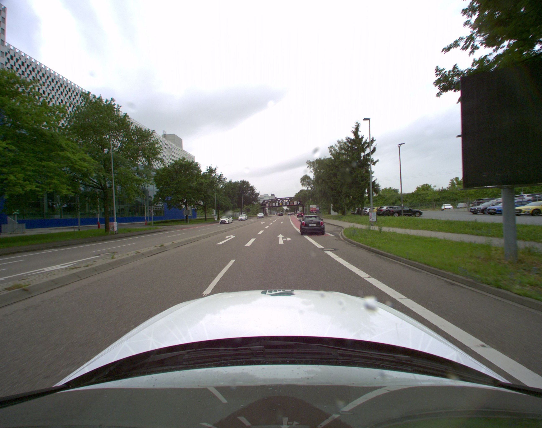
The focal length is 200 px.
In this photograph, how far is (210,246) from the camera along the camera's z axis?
376 inches

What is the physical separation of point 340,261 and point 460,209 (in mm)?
40497

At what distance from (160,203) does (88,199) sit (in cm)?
1871

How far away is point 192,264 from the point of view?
628cm

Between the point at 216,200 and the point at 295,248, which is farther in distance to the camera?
the point at 216,200

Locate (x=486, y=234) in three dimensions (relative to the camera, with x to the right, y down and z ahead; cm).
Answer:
(1026, 104, 985)

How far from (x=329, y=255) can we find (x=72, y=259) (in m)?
10.1

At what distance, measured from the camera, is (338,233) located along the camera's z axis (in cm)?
1459

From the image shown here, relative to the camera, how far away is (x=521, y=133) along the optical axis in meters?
4.66

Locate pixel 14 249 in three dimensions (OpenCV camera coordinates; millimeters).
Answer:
(-15839, 2188, 12362)

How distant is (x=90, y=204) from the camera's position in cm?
2416

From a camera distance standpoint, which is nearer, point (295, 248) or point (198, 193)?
point (295, 248)

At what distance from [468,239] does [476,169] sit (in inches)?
224

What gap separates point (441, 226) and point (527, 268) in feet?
33.4

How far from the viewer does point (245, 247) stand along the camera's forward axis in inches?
363

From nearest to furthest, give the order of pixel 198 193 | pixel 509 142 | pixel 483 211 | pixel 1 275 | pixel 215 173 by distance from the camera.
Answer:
pixel 509 142 → pixel 1 275 → pixel 483 211 → pixel 198 193 → pixel 215 173

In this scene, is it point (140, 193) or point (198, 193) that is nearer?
point (140, 193)

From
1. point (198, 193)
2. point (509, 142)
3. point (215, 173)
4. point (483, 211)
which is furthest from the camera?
point (215, 173)

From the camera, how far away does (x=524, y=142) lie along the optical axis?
183 inches

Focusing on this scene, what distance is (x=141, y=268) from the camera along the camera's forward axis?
583 cm

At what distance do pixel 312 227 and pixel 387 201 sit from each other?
211 feet

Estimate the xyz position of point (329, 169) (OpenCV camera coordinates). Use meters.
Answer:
(10.13, -7.95, 37.35)

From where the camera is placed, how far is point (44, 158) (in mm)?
15610
